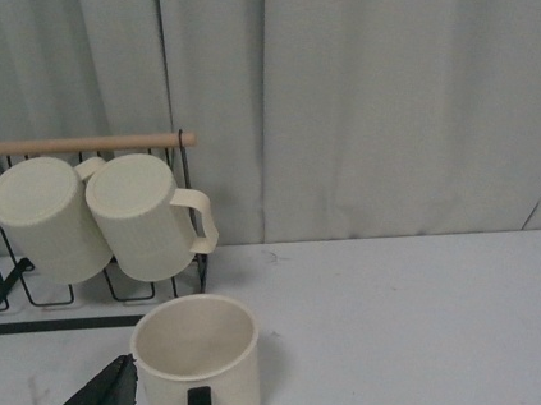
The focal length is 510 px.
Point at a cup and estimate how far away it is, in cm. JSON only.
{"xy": [195, 343], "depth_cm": 44.0}
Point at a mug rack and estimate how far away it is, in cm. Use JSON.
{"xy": [172, 142], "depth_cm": 48.6}
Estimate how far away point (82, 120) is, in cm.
53.5
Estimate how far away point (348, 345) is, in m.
0.49
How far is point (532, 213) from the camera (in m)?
0.64
